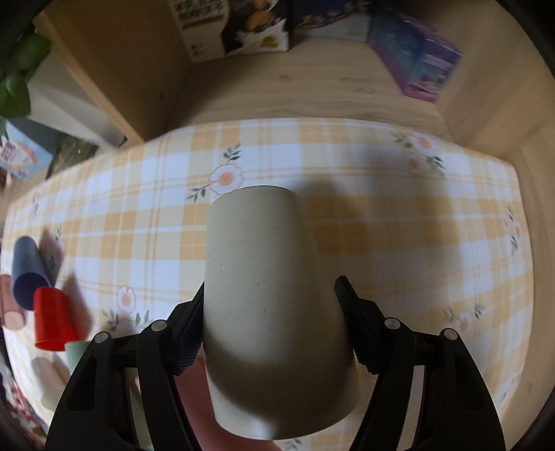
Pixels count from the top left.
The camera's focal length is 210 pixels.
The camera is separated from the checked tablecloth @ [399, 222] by 6 inches.
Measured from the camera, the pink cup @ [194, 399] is 5 inches away.
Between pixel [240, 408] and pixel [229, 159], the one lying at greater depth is pixel [229, 159].
